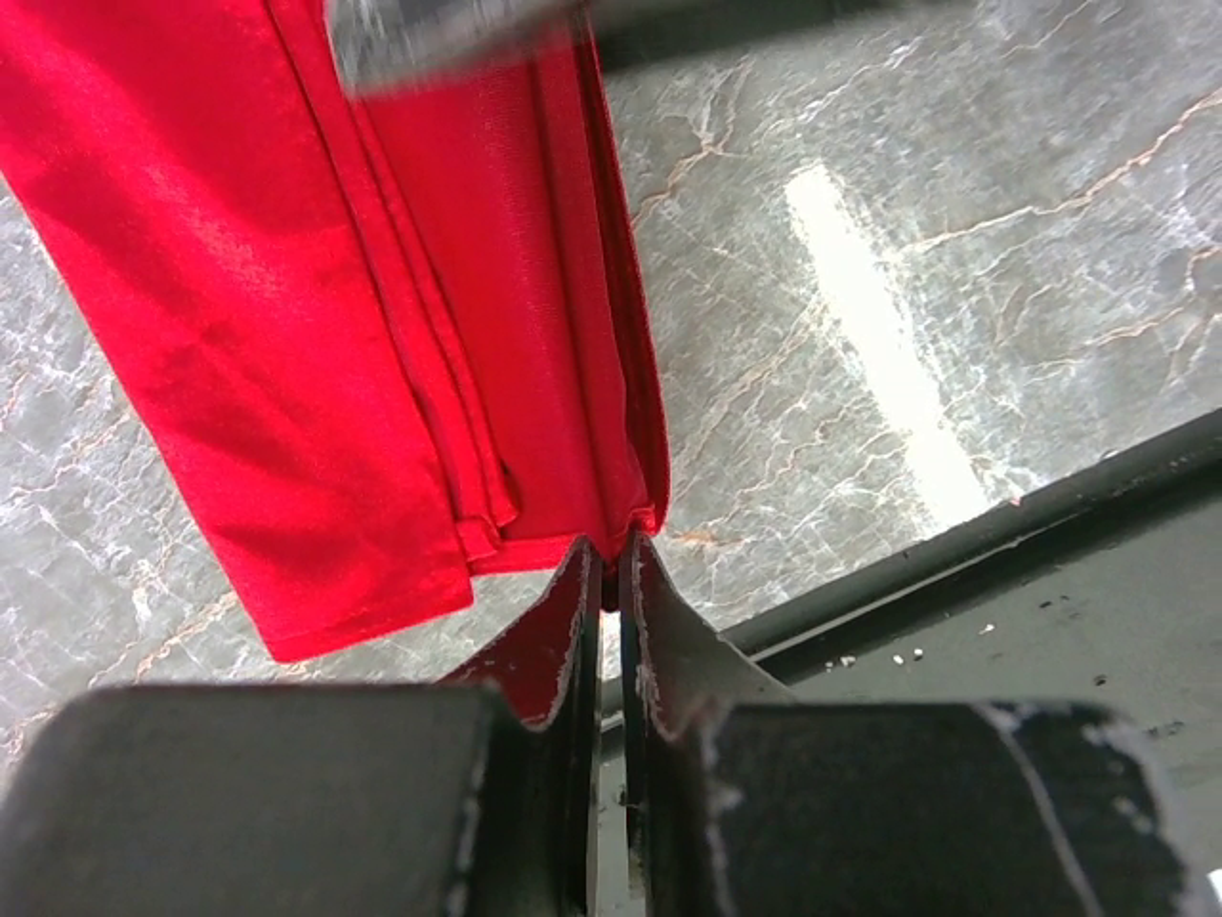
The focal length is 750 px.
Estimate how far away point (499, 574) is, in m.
0.212
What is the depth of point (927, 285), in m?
0.182
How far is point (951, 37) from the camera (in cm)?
16.7
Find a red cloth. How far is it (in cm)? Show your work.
Location: (367, 314)
Opposite edges: (99, 339), (629, 235)
Span in the image = √((629 - 99)² + (339 - 235)²) = 540 px
Real span ≈ 13.8 cm
Distance = focal length · real span / span in the image = 750 · 13.8 / 540 = 19.2 cm
